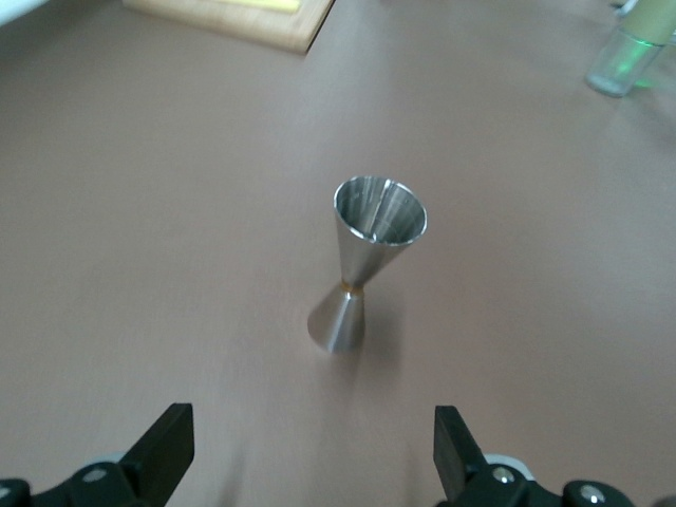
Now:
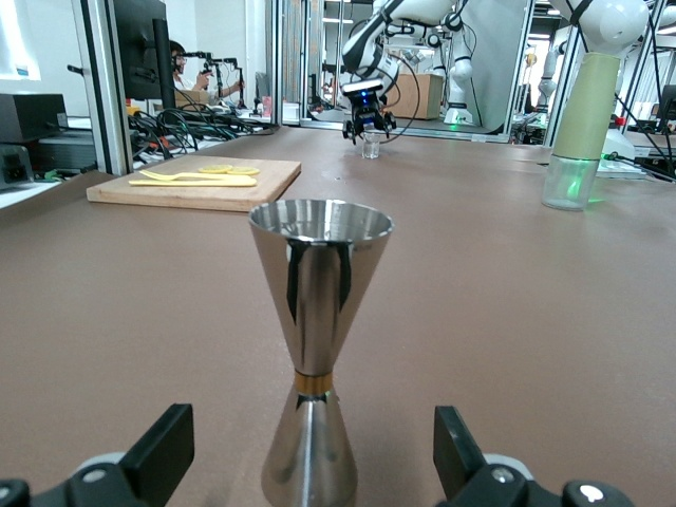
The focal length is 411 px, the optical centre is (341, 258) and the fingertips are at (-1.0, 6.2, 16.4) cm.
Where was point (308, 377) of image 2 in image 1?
[349, 285]
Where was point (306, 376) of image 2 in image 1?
[348, 284]
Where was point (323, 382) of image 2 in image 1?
[358, 291]
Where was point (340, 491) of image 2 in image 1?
[355, 339]
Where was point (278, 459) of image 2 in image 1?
[320, 315]
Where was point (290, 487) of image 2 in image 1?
[325, 332]
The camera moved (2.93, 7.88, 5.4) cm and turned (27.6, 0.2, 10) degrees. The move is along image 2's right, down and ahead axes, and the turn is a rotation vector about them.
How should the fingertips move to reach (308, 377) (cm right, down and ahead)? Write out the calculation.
In image 1: (349, 285)
Lens distortion: small
Without the rotation = (349, 285) rotated by (-27.6, -0.2, -10) degrees = (374, 505)
Shift in y = 505 − 377 = 128 px
Pixels from centre = 505 − 258 = 247 px
Depth = (focal length × move down − pixels from centre × move ahead) / shift = (411 × 7.88 − 247 × 5.4) / 128 = (3238.68 − 1333.8) / 128 = 1904.88 / 128 = 14.9 cm
Right of the camera = (x − centre x) × depth / focal length = (308 − 341) × 14.9 / 411 = -1.2 cm
Down from the camera = (y − centre y) × depth / focal length = (377 − 258) × 14.9 / 411 = 4.3 cm
Offset = (right, down, depth) − fingertips = (-1.2, 4.3, 14.9) − (-1.0, 6.2, 16.4) = (-0.2, -1.9, -1.5) cm
Between the fingers? no
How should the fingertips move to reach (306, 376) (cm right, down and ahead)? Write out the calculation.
In image 1: (348, 284)
Lens distortion: small
Without the rotation = (348, 284) rotated by (-27.6, -0.2, -10) degrees = (372, 504)
Shift in y = 504 − 376 = 128 px
Pixels from centre = 504 − 258 = 246 px
Depth = (focal length × move down − pixels from centre × move ahead) / shift = (411 × 7.88 − 246 × 5.4) / 128 = (3238.68 − 1328.4) / 128 = 1910.28 / 128 = 14.9 cm
Right of the camera = (x − centre x) × depth / focal length = (306 − 341) × 14.9 / 411 = -1.3 cm
Down from the camera = (y − centre y) × depth / focal length = (376 − 258) × 14.9 / 411 = 4.3 cm
Offset = (right, down, depth) − fingertips = (-1.3, 4.3, 14.9) − (-1.0, 6.2, 16.4) = (-0.3, -1.9, -1.5) cm
Between the fingers? no
